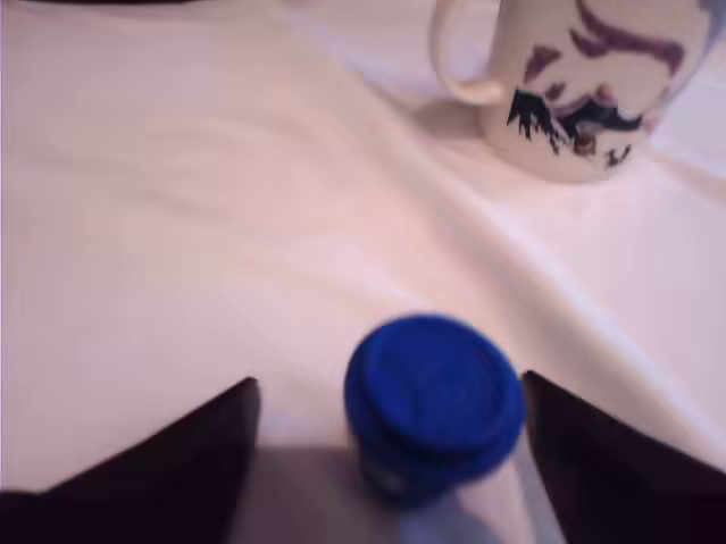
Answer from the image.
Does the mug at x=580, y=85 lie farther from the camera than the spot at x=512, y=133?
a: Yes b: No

b

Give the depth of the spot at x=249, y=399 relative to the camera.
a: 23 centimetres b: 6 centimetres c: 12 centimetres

c

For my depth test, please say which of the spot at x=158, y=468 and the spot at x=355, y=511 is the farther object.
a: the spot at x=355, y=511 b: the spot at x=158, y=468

a

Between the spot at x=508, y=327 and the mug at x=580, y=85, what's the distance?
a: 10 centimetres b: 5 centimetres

a

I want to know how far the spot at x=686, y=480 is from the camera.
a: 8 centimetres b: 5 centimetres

a

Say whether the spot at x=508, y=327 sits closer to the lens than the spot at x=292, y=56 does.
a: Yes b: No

a

